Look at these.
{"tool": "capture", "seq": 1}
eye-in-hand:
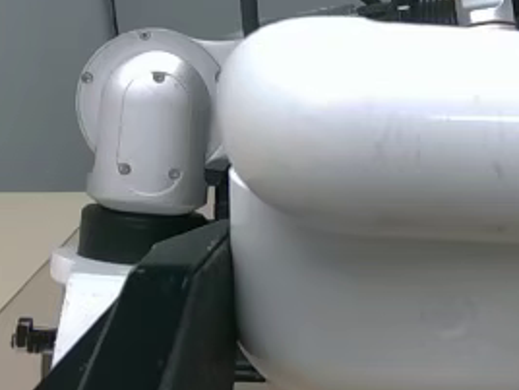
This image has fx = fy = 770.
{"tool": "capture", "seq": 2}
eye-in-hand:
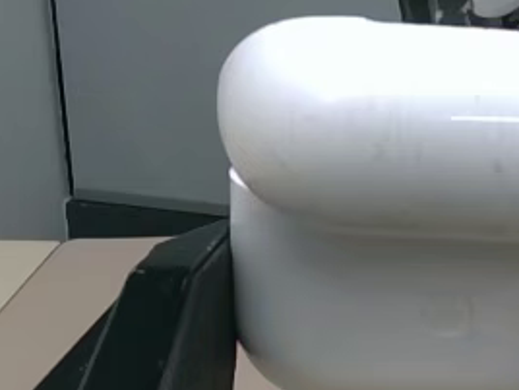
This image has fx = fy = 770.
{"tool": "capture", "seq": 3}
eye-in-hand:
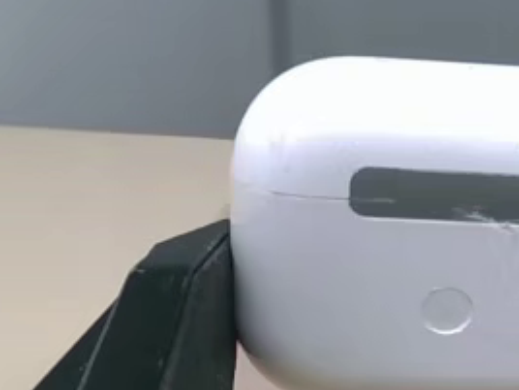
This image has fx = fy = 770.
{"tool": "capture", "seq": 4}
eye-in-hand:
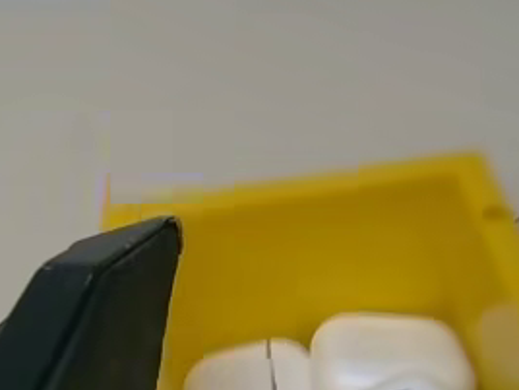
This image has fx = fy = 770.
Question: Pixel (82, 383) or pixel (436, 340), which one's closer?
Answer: Pixel (82, 383)

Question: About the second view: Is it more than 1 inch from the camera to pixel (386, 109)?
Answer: Yes

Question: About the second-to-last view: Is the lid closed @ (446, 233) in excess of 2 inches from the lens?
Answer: Yes

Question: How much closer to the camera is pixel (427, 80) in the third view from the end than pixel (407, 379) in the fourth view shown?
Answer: 5.7 inches

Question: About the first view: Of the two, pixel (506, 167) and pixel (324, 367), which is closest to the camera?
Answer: Pixel (506, 167)

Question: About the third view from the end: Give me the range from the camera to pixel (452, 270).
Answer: 3.3 inches

